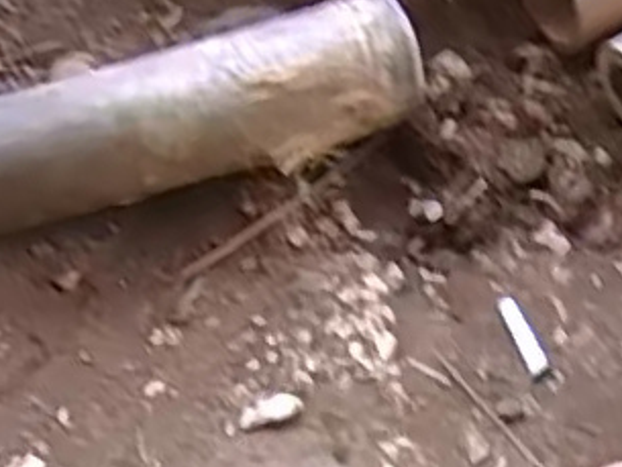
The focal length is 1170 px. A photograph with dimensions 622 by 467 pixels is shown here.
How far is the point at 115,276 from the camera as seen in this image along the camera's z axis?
0.629 m

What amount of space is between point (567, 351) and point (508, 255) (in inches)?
2.52

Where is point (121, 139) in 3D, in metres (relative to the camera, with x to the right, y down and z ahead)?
(-0.094, -0.047, 0.590)

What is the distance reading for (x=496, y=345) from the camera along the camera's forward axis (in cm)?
59.1

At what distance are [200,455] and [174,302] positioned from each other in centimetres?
8.5

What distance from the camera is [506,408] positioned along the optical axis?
571mm

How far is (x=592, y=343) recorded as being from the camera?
578 mm

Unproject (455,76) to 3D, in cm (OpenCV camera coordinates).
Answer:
(8.3, -9.0, 66.2)

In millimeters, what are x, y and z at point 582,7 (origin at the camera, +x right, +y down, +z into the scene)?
(141, -118, 592)

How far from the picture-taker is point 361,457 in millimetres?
569

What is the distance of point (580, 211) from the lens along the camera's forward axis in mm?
606

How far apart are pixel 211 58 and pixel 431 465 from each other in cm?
23.2

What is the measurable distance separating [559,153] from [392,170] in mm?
93

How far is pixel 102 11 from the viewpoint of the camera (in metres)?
0.697

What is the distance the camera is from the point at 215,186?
2.086 ft

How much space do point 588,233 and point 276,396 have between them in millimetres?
182

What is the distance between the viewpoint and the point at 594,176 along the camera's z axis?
61.5cm

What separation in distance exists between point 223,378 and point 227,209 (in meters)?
0.093
